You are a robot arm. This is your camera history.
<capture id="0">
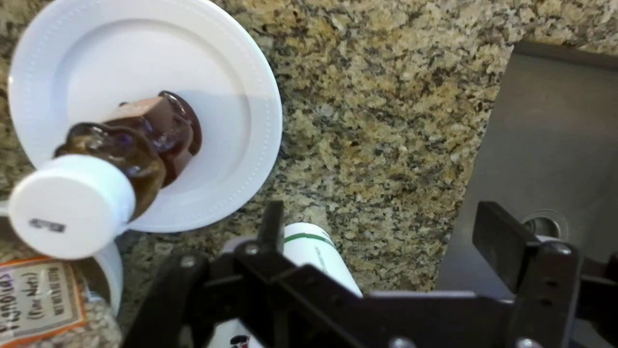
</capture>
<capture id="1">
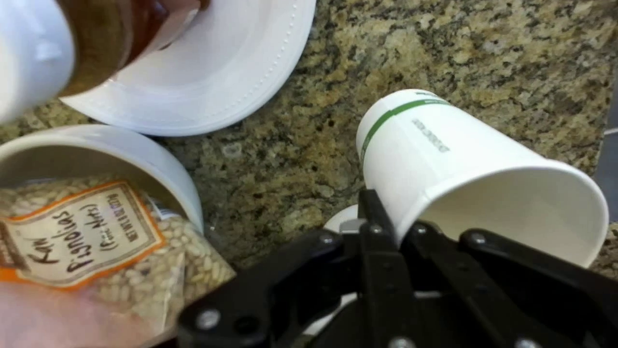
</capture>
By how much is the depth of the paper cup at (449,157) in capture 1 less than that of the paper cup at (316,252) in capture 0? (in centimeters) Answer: 13.1cm
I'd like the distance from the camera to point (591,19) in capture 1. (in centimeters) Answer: 22.4cm
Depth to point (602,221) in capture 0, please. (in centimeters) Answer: 59.6cm
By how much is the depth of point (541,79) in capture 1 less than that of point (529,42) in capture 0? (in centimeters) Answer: 5.2cm
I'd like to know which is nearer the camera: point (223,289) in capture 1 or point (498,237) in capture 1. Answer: point (223,289) in capture 1
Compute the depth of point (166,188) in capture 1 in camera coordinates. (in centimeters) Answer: 21.5cm
